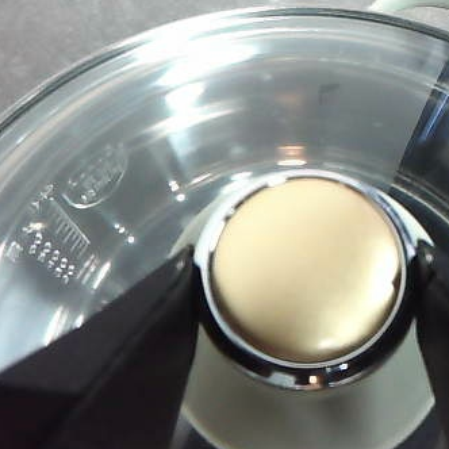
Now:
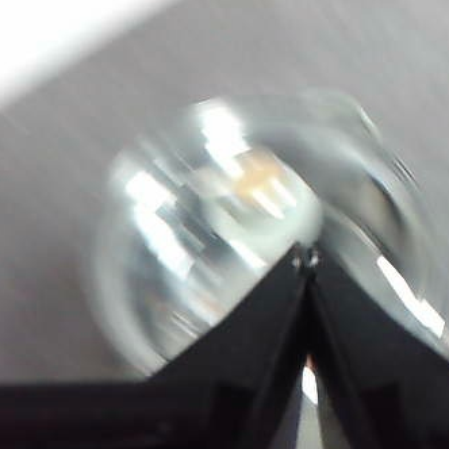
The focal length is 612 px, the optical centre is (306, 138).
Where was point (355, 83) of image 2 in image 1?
out of view
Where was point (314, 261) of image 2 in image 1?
on the gripper
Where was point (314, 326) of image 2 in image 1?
on the gripper
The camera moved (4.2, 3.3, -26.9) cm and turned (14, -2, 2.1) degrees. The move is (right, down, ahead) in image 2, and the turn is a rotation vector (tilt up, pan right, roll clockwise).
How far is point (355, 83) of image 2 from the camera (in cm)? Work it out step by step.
Match in image 1: out of view, so can't triangulate
Depth by eye ≈ 72.5 cm
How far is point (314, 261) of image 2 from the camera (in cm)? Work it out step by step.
Match in image 1: it moves with the camera, so can't triangulate
Depth by eye ≈ 11.8 cm
